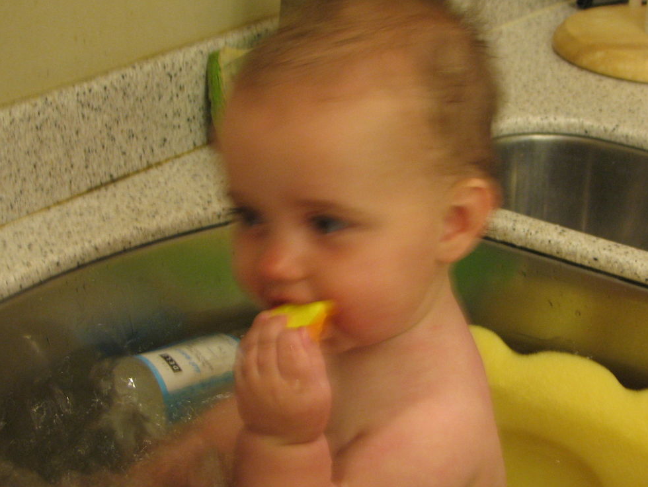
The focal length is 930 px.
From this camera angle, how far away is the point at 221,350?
36.3 inches

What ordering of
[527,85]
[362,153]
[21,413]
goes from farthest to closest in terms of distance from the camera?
[527,85]
[21,413]
[362,153]

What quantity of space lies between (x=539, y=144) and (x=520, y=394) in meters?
0.35

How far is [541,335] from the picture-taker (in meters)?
0.96

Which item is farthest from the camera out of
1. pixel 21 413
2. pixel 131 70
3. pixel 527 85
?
pixel 527 85

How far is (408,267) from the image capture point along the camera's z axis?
0.63 meters

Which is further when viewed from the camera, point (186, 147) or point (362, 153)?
point (186, 147)

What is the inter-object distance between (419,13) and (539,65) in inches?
26.8

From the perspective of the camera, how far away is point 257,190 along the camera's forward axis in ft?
1.95

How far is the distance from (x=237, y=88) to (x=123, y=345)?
1.28 feet

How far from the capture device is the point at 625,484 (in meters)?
0.84

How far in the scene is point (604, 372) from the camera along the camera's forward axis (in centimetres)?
89

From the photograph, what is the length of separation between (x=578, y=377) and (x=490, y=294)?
128mm

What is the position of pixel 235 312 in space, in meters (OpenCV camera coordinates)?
(-0.09, 0.07, 0.99)

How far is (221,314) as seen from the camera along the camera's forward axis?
983 millimetres

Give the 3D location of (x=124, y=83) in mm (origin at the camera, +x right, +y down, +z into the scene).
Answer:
(-207, -167, 982)

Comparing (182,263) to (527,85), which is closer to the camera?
(182,263)

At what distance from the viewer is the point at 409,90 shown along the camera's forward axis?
0.60m

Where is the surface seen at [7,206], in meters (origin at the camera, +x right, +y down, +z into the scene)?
(-0.31, -0.04, 0.93)

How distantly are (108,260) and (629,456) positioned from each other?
20.7 inches

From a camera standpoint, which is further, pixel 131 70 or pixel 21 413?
pixel 131 70

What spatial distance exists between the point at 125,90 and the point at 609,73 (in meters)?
0.64

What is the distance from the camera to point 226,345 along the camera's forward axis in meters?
0.93
